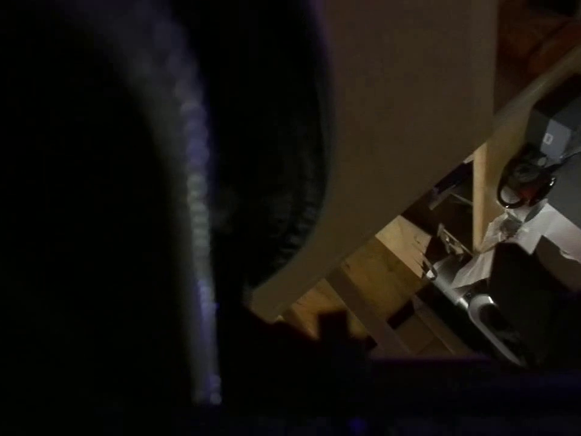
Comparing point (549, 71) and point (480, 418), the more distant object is point (549, 71).
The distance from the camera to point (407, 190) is 26.7 centimetres.
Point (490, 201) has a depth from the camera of 139.8 centimetres.
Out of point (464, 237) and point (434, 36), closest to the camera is point (434, 36).
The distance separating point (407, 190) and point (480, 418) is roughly 19.7 centimetres.
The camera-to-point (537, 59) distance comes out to 112.8 centimetres.
